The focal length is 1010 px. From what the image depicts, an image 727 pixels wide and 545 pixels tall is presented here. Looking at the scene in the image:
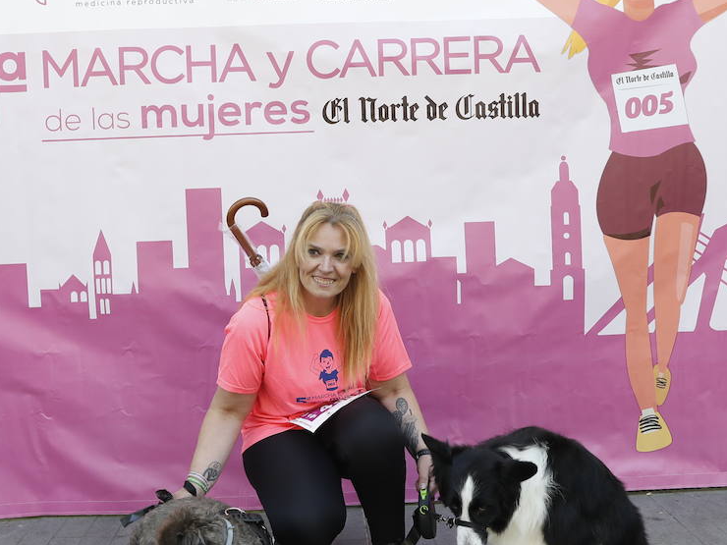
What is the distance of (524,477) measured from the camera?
3.24 meters

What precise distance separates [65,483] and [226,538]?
1.76m

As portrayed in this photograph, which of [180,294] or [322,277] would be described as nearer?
[322,277]

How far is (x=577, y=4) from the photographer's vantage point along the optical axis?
4.52 meters

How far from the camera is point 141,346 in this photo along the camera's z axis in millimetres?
4577

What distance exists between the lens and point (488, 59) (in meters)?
4.54

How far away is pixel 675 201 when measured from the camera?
15.2ft

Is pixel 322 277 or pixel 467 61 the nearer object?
pixel 322 277

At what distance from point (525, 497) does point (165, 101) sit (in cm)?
233

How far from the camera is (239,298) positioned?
458 cm

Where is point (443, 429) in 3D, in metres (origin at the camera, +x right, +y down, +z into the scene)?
(0.37, 0.73, 4.72)

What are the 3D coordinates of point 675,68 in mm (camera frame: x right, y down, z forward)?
(1393, -913, 4571)

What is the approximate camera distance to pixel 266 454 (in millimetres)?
3763

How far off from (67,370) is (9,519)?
2.52ft

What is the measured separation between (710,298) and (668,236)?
0.36m

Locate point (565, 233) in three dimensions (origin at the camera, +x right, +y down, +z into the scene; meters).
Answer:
(0.92, -0.18, 4.64)

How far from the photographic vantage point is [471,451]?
11.0 ft

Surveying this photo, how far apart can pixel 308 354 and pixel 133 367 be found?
1153 mm

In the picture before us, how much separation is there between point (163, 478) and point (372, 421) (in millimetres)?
1364

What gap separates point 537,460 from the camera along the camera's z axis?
11.2 ft

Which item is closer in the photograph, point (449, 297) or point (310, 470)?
point (310, 470)
